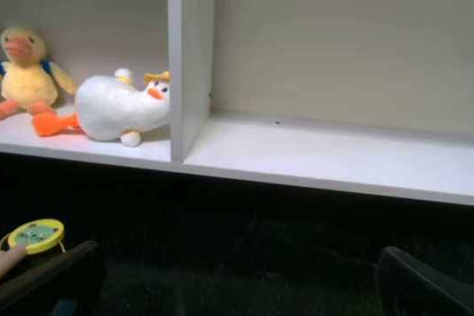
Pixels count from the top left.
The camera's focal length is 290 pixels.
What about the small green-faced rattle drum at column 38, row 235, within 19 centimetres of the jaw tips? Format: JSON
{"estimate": false}
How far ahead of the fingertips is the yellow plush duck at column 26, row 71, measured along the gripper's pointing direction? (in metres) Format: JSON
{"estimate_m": 0.299}
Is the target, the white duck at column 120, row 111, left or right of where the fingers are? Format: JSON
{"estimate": "left"}
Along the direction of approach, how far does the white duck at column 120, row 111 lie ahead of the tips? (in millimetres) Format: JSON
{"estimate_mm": 212}
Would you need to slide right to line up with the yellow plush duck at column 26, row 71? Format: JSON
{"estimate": false}
